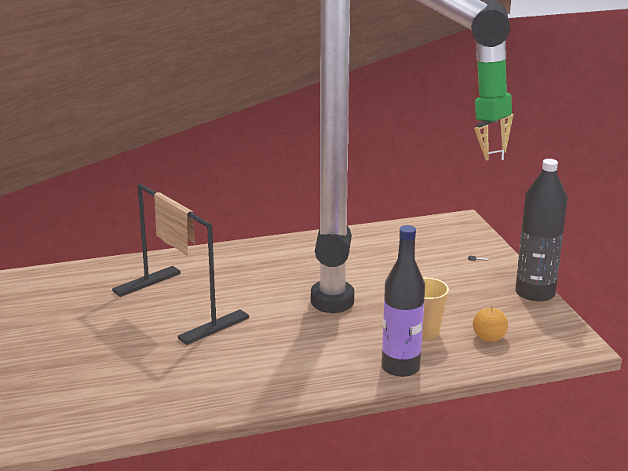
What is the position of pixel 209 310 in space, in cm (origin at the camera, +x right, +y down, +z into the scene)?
(-22.2, 16.0, 225.7)

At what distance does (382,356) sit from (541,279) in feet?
1.45

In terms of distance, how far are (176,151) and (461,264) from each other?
2.71 meters

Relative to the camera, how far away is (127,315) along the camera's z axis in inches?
88.00

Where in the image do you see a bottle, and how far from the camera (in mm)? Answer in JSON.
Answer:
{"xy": [403, 310], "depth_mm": 1974}

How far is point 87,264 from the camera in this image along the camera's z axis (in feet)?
7.99

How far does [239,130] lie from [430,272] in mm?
2891

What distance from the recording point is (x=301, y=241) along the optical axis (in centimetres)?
254.5

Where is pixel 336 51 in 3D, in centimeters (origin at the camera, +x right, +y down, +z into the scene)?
(4.2, -35.0, 200.6)

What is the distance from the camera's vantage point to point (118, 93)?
4.79 metres

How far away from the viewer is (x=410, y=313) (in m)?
1.98

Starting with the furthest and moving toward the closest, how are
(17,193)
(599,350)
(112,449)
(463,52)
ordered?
(463,52) → (17,193) → (599,350) → (112,449)

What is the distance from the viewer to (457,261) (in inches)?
96.77

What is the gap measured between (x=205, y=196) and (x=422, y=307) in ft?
8.53

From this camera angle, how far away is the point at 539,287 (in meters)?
2.28

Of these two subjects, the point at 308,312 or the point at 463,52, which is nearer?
the point at 308,312

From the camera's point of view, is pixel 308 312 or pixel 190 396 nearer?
pixel 190 396

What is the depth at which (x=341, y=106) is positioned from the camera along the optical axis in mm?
2060
